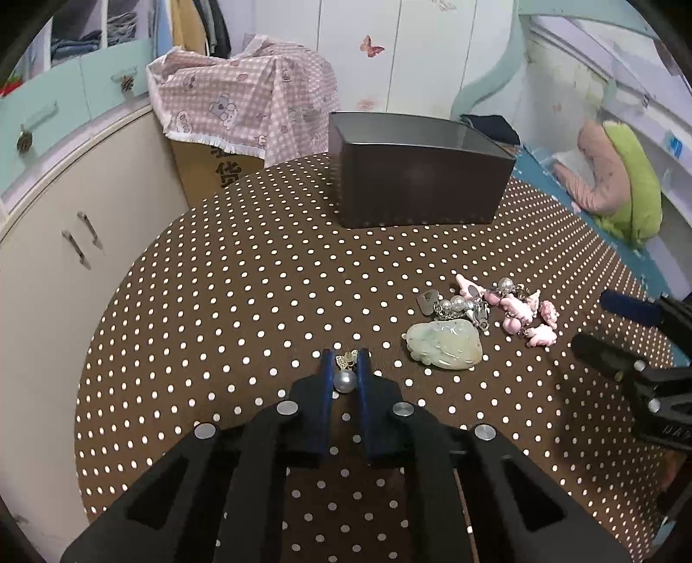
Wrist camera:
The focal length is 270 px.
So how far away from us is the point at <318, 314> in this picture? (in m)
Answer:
0.151 meters
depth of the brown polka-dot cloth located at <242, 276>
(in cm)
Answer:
16.7 centimeters
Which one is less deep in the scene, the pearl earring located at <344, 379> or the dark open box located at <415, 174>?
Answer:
The pearl earring
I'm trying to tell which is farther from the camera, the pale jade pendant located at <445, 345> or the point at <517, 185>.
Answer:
The point at <517, 185>
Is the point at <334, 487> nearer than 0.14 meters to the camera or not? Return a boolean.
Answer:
True
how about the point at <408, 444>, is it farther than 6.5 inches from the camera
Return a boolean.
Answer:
False
